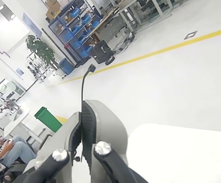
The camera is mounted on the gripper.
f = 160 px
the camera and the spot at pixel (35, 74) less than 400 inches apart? yes
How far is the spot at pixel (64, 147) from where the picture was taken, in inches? about 3.4 inches
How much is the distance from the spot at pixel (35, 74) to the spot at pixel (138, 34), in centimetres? about 409.0 centimetres
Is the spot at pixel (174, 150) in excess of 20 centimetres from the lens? yes
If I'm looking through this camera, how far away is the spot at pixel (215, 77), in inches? about 61.5 inches
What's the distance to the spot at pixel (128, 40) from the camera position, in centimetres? about 392.9 centimetres
